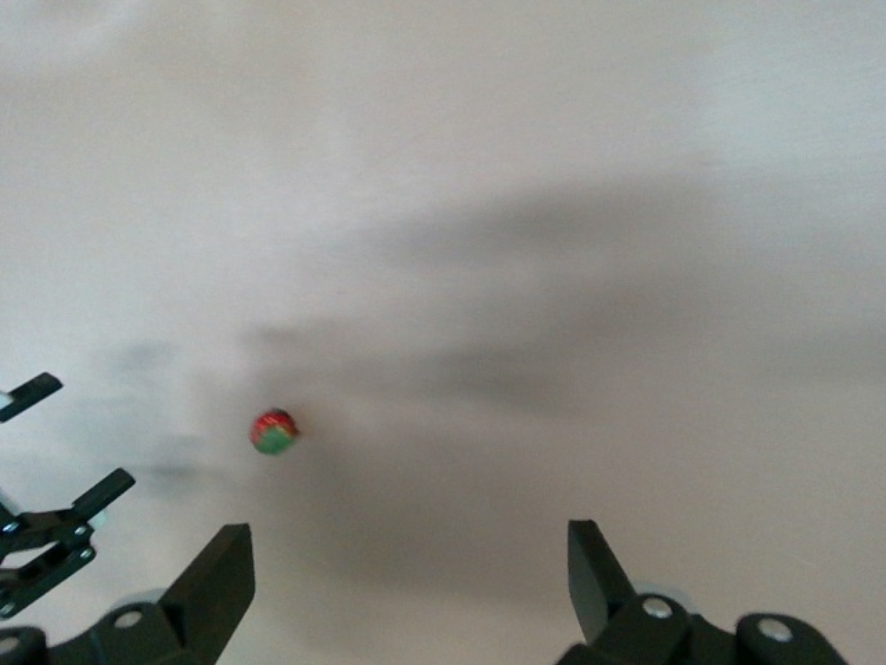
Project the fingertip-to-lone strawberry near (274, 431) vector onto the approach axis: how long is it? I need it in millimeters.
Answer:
247 mm
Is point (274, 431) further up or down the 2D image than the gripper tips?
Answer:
Up
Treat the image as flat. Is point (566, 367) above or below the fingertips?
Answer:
Above
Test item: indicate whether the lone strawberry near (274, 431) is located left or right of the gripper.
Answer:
Left
